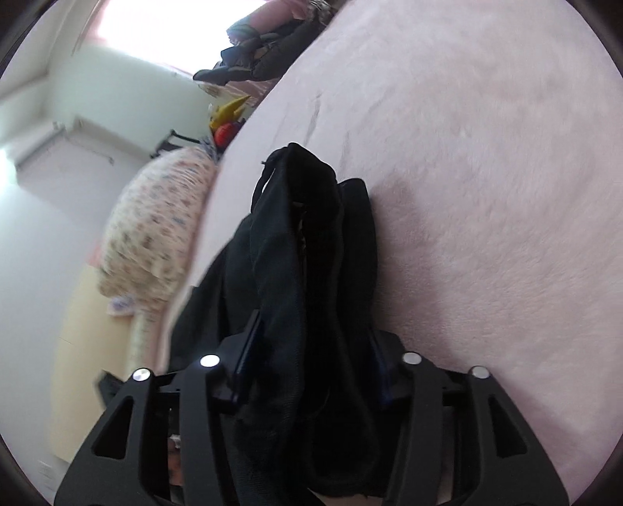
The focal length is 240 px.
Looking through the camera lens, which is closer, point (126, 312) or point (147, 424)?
point (147, 424)

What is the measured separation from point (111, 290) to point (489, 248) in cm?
111.6

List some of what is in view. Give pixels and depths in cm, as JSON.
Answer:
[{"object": "quilt", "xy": [155, 229], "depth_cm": 61.6}]

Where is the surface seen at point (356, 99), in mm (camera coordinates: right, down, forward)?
(49, -171, 226)

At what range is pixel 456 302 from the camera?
0.09m

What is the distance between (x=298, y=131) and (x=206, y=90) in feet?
6.78

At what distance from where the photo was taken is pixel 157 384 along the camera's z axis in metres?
0.06

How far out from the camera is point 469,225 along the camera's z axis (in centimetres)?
9.3

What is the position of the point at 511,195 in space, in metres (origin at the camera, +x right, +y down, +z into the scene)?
(0.089, -0.026, 0.078)

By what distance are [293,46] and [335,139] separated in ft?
4.21

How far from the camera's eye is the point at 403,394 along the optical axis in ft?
0.20

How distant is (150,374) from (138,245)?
0.72 metres

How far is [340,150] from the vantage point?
0.21 meters

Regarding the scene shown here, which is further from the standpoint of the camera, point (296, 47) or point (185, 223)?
point (296, 47)

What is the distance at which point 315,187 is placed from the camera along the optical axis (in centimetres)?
12.2

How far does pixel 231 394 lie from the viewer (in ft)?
0.20

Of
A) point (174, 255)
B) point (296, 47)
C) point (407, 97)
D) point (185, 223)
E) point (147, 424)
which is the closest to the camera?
point (147, 424)

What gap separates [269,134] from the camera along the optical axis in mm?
475
